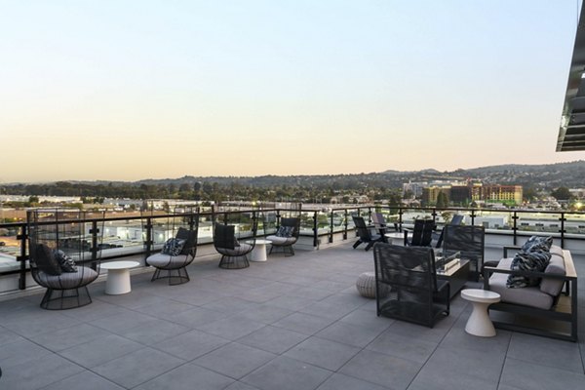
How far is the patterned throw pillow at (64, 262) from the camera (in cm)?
472.7
